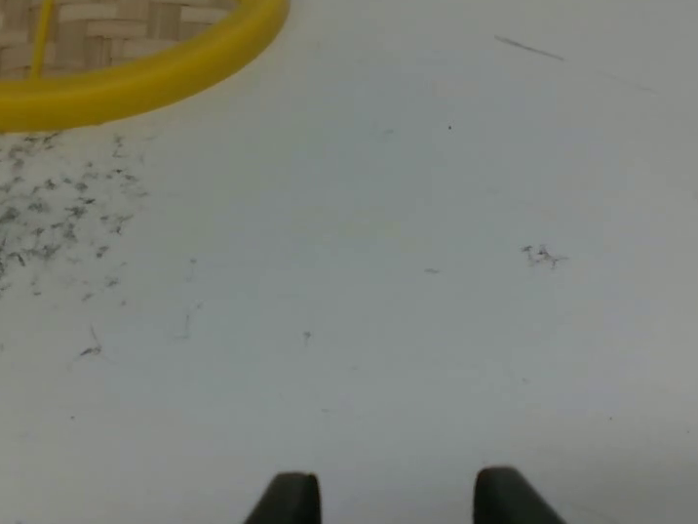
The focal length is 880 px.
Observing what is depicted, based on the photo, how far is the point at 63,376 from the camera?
29.3 cm

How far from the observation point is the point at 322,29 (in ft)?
1.516

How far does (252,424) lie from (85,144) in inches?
7.26

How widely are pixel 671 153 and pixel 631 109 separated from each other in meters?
0.035

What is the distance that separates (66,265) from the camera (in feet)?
1.103

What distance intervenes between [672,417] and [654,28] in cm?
24.0

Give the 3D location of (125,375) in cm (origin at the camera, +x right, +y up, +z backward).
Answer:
(-7.4, -3.7, -29.1)

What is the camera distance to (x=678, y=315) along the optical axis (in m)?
0.291

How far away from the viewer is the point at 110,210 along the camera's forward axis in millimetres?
360

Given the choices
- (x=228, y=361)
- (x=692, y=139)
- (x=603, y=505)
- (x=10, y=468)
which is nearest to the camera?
(x=603, y=505)

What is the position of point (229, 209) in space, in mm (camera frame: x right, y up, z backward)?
(-48, 21, -355)

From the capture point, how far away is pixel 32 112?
402 millimetres

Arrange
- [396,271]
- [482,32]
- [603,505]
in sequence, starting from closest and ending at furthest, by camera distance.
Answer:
[603,505], [396,271], [482,32]

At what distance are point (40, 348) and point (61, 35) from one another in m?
0.182

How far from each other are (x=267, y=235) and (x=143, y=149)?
0.285 feet

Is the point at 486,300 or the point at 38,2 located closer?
the point at 486,300

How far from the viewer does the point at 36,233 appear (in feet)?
1.156

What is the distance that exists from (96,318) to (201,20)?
0.603ft

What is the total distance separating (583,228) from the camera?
1.074 ft

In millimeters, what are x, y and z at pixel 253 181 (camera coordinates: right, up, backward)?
(-39, 33, -368)

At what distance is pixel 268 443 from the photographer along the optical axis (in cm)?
26.5

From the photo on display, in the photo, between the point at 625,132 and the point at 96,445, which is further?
the point at 625,132
